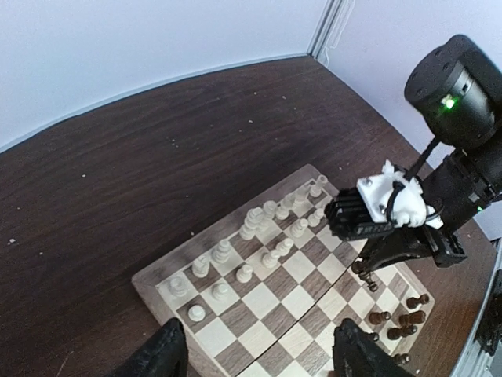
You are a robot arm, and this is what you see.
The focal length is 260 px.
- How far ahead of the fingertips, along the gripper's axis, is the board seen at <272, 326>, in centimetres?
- About 11.1 cm
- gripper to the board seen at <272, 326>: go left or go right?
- Right
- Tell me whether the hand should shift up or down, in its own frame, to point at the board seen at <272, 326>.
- Down
